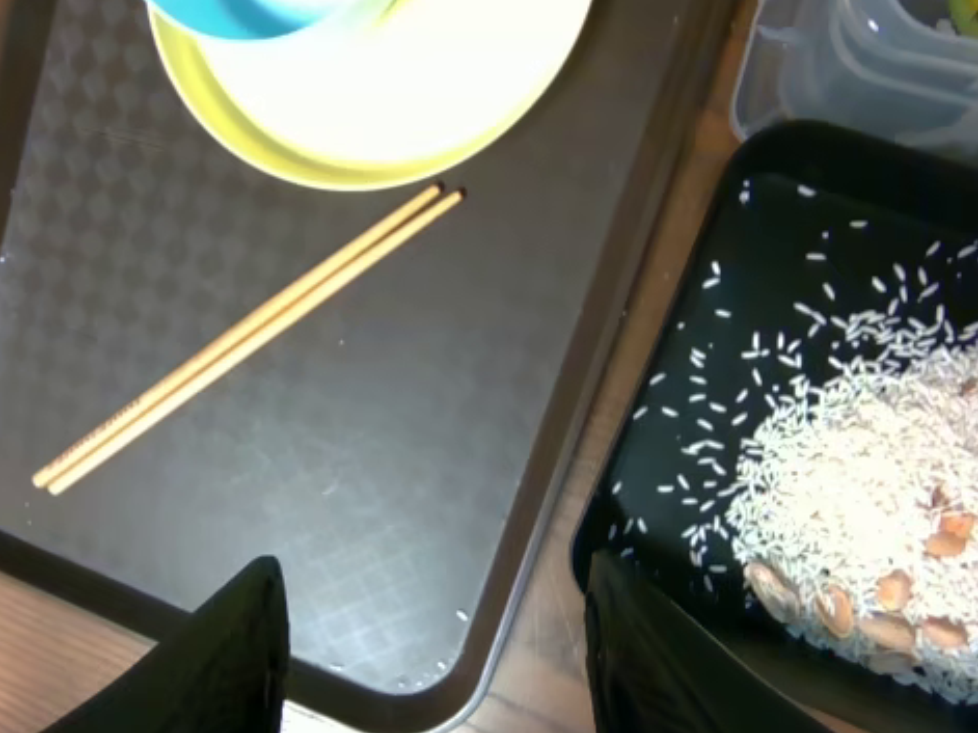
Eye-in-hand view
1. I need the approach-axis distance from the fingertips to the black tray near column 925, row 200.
16.9 cm
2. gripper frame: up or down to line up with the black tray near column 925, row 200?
up
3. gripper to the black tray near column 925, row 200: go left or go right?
right
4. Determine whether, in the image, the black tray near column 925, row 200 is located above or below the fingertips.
above
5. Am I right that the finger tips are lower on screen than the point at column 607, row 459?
yes
